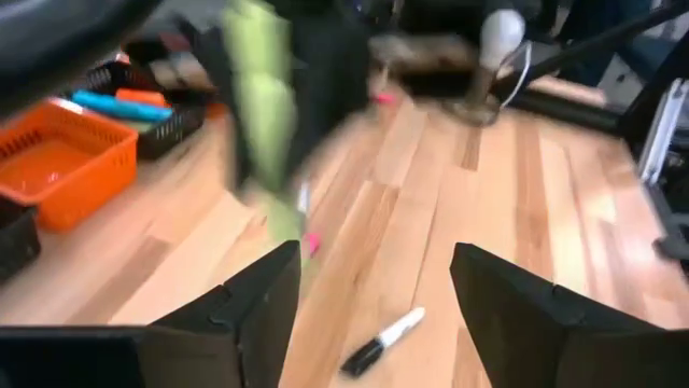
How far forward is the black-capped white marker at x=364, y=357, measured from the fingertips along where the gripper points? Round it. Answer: About 11 centimetres
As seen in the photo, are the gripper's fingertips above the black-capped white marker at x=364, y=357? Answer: Yes
